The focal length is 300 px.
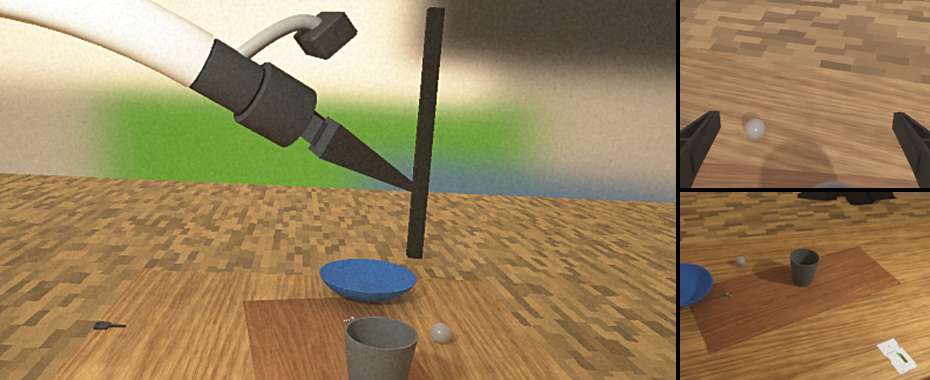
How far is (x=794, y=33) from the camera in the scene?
1546 millimetres

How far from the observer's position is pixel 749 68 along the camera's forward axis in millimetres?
554

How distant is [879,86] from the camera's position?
487 mm

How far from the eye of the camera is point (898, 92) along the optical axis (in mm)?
475

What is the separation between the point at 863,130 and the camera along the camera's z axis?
1.448 feet

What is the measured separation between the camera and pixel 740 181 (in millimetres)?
419

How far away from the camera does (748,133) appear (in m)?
0.442
